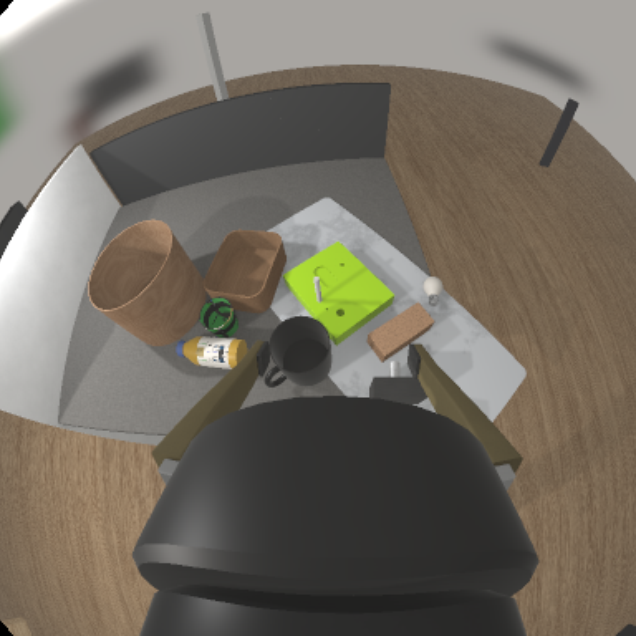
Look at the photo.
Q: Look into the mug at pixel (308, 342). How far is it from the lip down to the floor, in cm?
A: about 8.2 centimetres
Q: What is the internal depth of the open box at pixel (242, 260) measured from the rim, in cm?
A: about 5.6 centimetres
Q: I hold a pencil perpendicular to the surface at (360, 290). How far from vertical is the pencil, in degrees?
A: about 0 degrees
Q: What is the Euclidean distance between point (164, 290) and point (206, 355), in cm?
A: about 12.9 centimetres
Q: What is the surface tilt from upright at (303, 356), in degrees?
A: about 90 degrees
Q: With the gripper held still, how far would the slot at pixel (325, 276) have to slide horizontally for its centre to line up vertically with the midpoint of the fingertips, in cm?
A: about 24.6 centimetres
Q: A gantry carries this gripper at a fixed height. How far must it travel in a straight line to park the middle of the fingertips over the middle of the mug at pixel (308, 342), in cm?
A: about 11.1 centimetres
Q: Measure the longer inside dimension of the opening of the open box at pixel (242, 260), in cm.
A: about 14.7 centimetres
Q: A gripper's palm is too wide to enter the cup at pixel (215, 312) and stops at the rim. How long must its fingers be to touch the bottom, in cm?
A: about 4.6 centimetres
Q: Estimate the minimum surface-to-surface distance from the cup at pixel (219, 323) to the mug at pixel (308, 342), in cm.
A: about 9.9 centimetres
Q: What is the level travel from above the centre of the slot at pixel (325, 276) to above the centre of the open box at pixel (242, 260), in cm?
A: about 15.9 centimetres
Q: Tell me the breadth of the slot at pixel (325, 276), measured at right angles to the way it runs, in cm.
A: about 2.7 centimetres
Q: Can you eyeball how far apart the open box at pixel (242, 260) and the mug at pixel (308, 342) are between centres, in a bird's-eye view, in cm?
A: about 21.7 centimetres
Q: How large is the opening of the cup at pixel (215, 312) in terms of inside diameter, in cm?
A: about 6.1 centimetres
